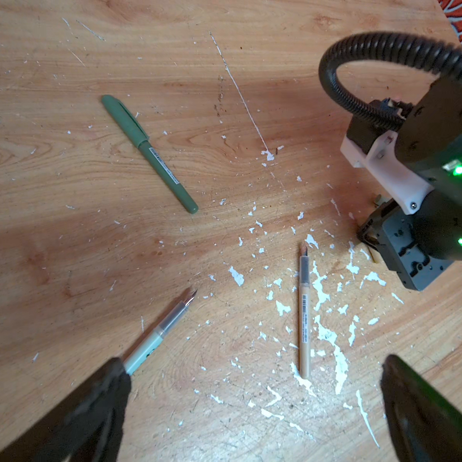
- Would it be a mistake to describe the dark green pen at pixel <151, 154> as being to the right of the tan pen at pixel <303, 315> in this photo?
= yes
- If the image were rotated 90 degrees clockwise, would the pale green pen at pixel <160, 332> be above or below the tan pen at pixel <303, 315>?
= above
- If the items were listed from top to bottom as they appear in the image, would the tan pen at pixel <303, 315> come after the dark green pen at pixel <151, 154>?
= yes
- Would a gripper nudging the pale green pen at pixel <160, 332> straight to the image's vertical midline push it right or left?
= right
